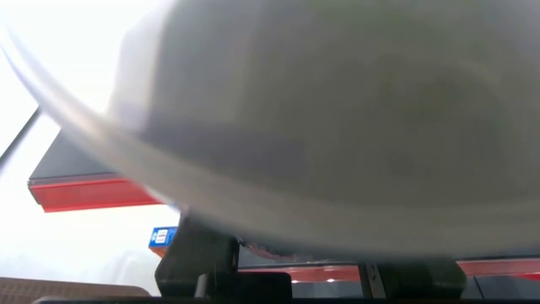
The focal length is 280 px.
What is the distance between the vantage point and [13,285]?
31.9 centimetres

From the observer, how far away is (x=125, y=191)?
0.332 metres

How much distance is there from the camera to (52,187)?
13.04 inches

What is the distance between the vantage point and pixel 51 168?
0.349 metres

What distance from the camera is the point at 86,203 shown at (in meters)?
0.346

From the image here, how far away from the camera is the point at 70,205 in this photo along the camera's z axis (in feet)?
1.139
